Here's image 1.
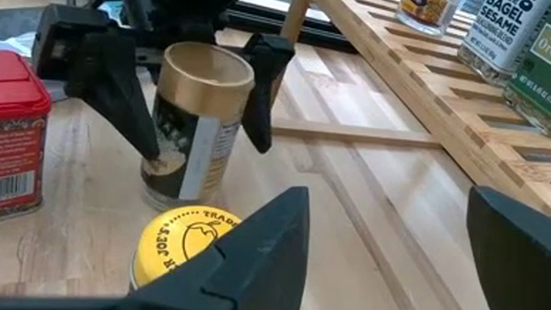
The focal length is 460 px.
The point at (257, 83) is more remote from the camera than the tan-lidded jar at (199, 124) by 2.1 in.
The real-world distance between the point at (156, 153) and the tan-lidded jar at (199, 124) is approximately 1.2 in.
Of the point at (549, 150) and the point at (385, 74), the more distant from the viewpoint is the point at (385, 74).
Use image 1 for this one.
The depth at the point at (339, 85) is 24.7 in.
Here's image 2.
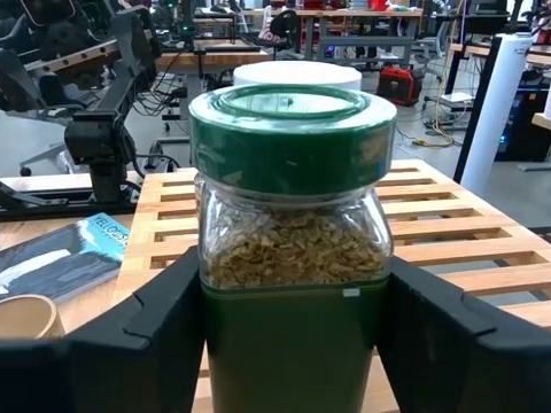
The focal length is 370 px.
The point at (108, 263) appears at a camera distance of 18.1 in.
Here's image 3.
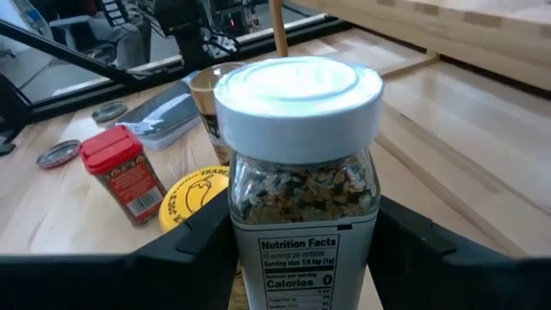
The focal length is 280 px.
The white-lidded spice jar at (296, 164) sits 2.6 in from the camera.
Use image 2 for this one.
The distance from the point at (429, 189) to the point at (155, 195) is 8.4 in.
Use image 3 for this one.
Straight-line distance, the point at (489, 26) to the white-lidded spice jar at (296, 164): 3.4 in.
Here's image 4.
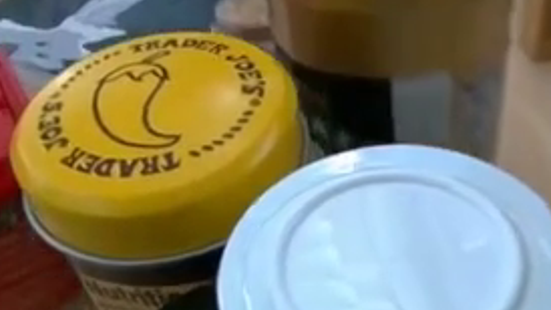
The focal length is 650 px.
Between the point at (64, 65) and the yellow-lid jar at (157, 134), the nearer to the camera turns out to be the yellow-lid jar at (157, 134).
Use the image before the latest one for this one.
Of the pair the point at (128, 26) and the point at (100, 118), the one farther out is the point at (128, 26).
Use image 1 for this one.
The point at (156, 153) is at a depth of 11.6 in.
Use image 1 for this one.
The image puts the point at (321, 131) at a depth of 19.5 in.
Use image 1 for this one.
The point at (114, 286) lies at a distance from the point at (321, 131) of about 10.7 in.
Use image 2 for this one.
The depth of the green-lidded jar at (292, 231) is 2.8 in.
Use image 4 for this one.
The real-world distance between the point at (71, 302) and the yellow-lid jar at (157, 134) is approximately 3.2 in.
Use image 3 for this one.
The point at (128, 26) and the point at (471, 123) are 88.8 in apart.
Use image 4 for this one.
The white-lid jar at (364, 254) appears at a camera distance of 3.2 in.
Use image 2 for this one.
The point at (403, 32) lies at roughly 185.6 in from the camera.
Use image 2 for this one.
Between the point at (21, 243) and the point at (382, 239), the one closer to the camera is the point at (382, 239).
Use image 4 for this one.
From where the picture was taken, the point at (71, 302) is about 6.9 in away.
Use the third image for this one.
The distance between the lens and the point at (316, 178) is 2.8 in.
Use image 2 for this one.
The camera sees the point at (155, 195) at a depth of 10.9 in.
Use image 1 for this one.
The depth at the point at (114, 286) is 11.4 in.
